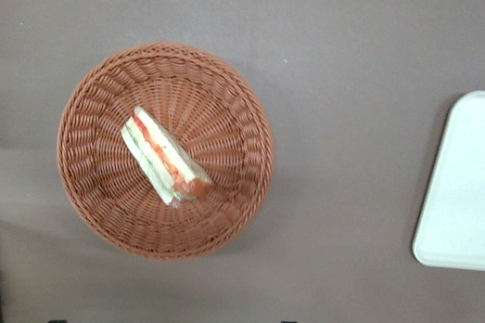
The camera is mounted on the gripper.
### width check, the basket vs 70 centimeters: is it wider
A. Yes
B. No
B. No

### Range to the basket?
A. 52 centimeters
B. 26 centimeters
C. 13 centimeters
A. 52 centimeters

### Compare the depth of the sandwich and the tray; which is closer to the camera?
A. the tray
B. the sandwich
B. the sandwich

